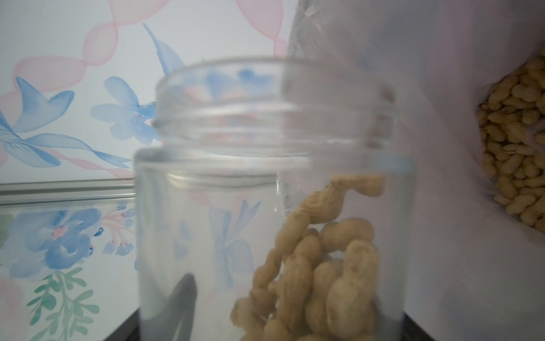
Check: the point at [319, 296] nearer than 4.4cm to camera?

no

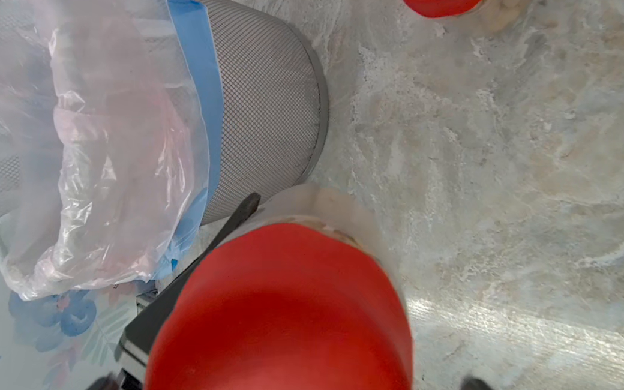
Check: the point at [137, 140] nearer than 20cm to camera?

no

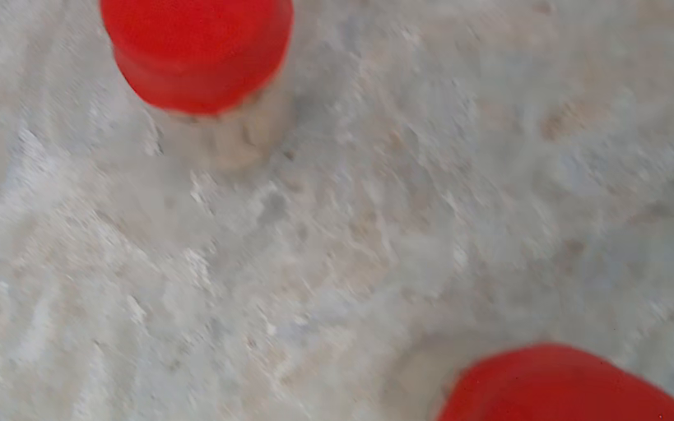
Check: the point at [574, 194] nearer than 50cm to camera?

yes

